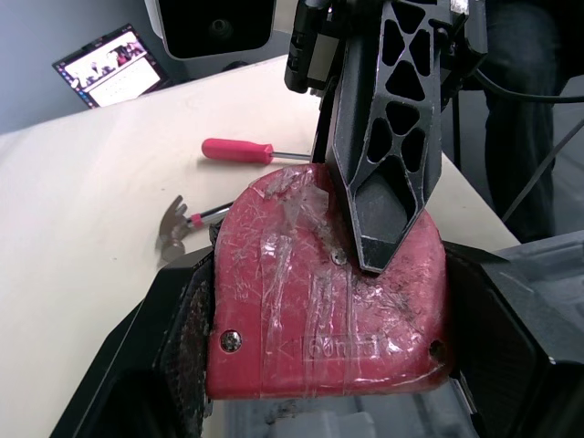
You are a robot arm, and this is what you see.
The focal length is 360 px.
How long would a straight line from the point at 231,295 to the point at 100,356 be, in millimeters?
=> 26 mm
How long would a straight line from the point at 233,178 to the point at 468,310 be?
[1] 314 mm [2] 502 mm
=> 1
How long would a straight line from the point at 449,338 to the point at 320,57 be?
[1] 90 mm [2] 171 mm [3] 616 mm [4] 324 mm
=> 1
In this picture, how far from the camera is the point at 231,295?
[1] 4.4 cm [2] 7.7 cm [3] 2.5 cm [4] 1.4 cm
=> 2
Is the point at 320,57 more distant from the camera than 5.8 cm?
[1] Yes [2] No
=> 1
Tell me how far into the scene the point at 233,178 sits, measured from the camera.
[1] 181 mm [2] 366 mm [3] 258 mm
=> 2
